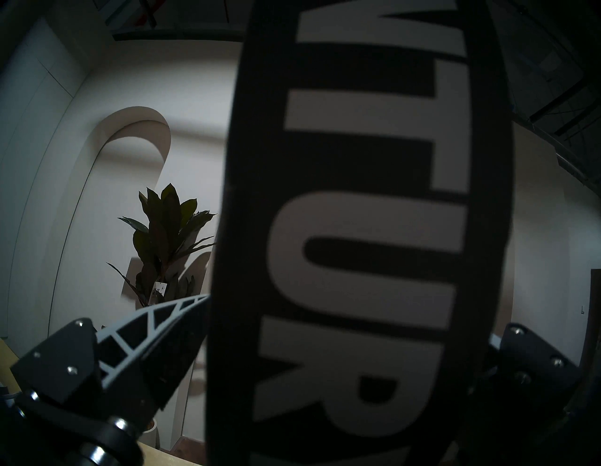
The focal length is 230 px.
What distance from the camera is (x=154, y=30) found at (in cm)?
163.7

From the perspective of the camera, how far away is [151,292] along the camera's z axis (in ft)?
3.601

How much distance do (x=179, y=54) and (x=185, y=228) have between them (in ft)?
5.353

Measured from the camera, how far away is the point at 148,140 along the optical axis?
5.496ft

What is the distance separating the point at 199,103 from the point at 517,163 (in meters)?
2.611

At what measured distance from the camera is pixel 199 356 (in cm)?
139.3

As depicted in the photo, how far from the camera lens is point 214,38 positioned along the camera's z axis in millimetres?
1723

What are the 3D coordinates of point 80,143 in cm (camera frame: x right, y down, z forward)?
(-168.0, -70.0, 143.9)

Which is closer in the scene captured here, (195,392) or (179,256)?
(179,256)

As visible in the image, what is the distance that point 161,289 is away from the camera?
44.59 inches

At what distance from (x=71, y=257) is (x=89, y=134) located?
954 millimetres

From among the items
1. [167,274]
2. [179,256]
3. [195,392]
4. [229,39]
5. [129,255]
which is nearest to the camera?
[179,256]

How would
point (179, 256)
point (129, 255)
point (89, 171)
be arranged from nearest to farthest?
1. point (179, 256)
2. point (129, 255)
3. point (89, 171)

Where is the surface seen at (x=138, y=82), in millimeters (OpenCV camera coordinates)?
(-1293, -1235, 1571)

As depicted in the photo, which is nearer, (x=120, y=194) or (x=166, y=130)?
(x=120, y=194)

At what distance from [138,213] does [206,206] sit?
1.964ft

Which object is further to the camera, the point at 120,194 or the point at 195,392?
the point at 120,194

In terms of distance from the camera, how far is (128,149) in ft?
5.428

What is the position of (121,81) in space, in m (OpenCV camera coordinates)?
(-1.469, -1.276, 1.563)

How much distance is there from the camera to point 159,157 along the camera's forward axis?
164.9cm

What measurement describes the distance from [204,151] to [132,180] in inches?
25.92

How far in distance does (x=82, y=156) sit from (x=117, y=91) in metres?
0.602

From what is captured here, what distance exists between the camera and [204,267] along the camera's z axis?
4.311ft
